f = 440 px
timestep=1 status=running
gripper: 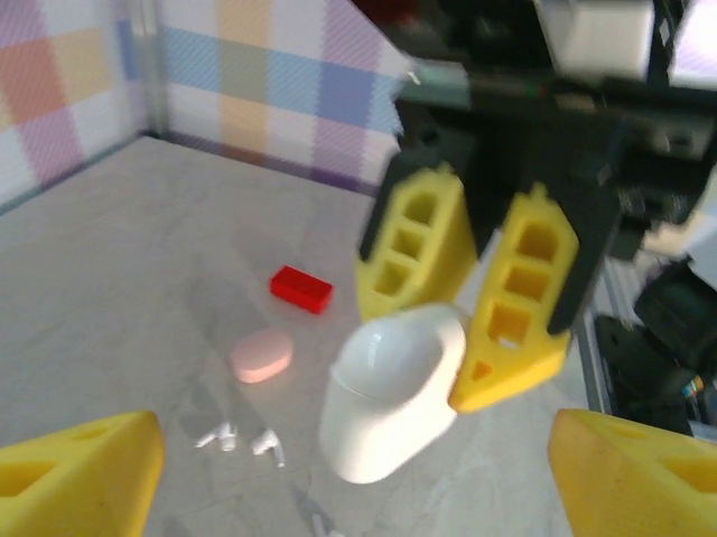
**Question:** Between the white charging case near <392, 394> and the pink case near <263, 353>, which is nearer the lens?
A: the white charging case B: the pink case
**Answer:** A

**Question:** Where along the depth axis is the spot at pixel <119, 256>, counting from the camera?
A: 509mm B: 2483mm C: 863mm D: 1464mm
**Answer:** A

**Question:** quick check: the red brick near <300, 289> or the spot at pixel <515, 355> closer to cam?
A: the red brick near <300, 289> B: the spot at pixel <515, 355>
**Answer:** B

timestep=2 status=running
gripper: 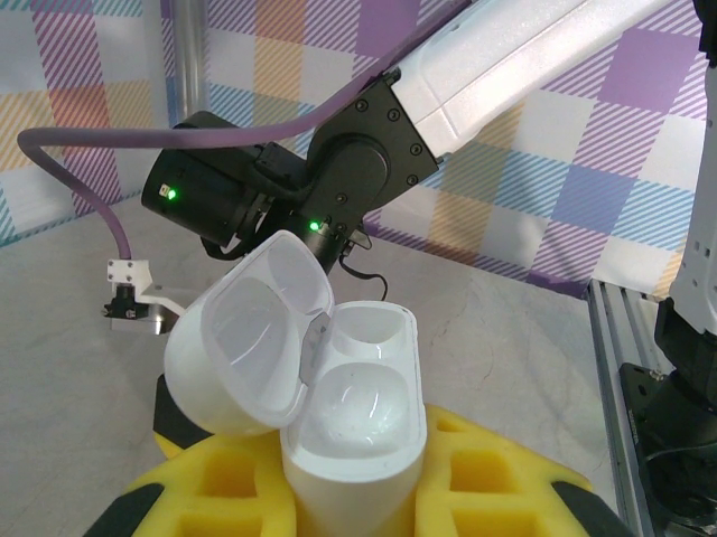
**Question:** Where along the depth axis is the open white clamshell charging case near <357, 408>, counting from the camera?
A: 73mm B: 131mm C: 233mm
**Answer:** A

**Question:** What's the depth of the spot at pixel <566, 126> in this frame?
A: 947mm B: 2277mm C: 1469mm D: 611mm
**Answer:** D

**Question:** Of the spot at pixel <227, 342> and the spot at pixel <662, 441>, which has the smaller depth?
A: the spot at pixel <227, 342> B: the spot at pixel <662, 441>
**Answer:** A

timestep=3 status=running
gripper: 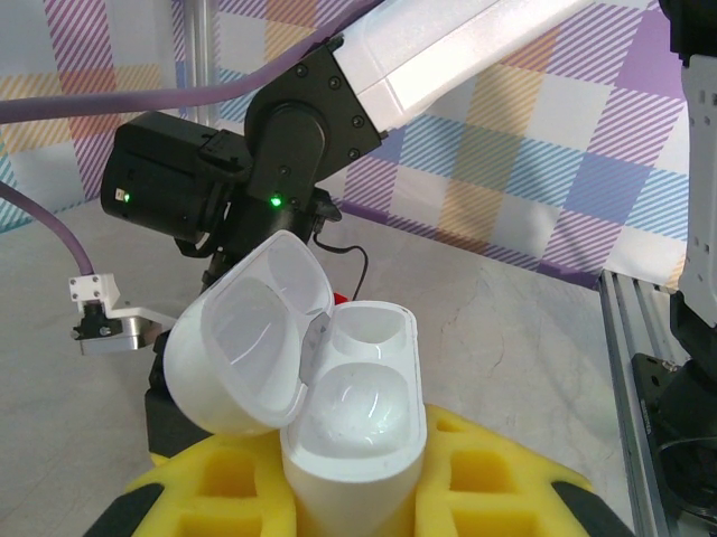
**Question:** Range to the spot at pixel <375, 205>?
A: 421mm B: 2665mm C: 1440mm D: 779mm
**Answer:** D

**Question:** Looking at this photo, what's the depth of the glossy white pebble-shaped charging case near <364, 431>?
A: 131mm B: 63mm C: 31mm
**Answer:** B

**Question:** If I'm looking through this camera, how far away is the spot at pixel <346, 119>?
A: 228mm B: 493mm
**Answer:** A

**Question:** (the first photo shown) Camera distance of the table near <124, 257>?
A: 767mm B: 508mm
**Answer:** B

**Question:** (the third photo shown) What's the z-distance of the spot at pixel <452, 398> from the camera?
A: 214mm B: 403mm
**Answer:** B

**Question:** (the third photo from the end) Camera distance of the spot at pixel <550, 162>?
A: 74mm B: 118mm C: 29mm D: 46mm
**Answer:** B

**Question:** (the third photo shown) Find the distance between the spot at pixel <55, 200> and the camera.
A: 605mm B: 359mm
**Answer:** A

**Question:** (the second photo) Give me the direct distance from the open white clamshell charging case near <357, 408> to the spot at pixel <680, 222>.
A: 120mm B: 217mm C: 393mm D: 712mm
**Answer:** D

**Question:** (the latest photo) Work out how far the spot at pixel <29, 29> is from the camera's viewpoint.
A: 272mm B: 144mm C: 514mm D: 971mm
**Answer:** C

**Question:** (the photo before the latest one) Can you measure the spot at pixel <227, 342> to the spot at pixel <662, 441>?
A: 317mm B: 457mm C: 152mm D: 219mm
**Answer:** B

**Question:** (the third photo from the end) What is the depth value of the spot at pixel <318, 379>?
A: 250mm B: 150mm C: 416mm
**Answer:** C

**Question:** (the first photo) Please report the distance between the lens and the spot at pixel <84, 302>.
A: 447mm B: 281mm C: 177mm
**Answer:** A

